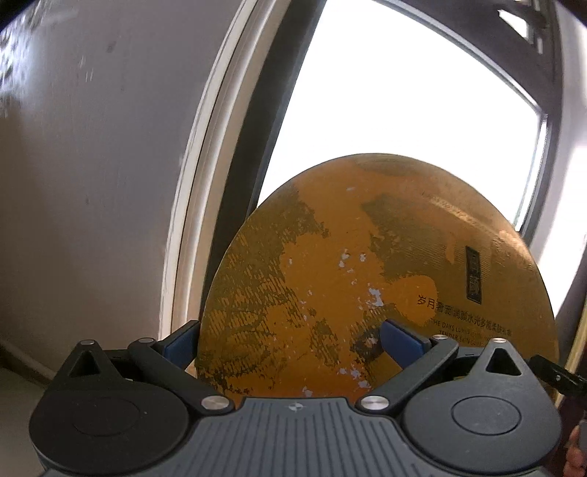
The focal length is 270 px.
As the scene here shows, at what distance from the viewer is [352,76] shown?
384 mm

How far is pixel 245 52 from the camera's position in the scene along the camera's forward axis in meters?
0.242

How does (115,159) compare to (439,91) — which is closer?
(115,159)

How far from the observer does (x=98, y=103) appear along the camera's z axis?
246 millimetres

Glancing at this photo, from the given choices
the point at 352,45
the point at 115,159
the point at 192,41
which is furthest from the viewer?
the point at 352,45

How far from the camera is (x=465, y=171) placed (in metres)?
0.444

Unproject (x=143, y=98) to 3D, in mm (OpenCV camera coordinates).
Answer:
(-191, -196, 253)

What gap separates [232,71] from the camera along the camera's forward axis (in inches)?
9.89

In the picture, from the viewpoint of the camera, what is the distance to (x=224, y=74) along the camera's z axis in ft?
0.834

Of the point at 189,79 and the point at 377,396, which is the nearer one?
the point at 377,396

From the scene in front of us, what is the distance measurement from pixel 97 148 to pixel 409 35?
1.755ft

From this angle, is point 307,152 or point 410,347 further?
point 307,152

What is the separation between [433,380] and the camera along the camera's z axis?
0.239 feet

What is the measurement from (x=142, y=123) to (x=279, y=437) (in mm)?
351

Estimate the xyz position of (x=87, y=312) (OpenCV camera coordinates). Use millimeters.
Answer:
(-331, 83, 327)

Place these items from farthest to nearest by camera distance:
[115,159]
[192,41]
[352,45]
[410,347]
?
1. [352,45]
2. [115,159]
3. [192,41]
4. [410,347]

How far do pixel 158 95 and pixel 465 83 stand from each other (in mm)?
526

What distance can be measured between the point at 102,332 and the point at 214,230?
249mm

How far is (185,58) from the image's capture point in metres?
0.239

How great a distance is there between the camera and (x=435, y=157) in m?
0.437

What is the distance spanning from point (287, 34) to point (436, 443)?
1.388 ft

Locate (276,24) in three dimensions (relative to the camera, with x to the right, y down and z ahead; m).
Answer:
(-0.030, -0.300, 0.255)

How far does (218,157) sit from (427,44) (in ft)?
1.422
